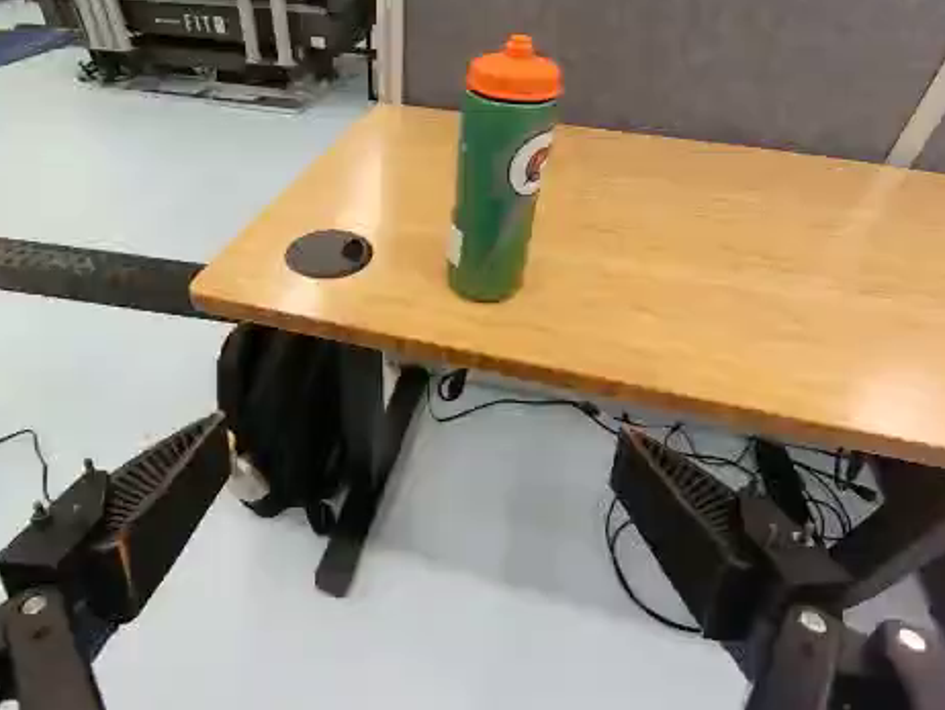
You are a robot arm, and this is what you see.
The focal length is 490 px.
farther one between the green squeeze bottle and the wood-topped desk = wood-topped desk
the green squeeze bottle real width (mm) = 65
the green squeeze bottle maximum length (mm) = 210
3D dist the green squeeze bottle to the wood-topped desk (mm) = 311
